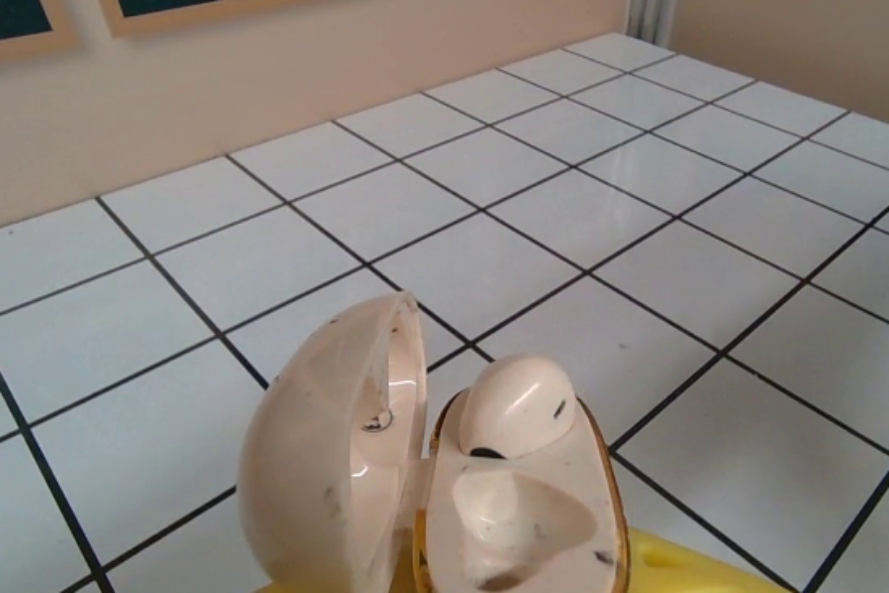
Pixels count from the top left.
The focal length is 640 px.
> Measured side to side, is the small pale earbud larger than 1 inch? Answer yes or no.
no
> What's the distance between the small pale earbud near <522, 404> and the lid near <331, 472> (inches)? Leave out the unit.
1.1
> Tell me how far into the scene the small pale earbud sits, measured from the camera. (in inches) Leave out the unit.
3.3
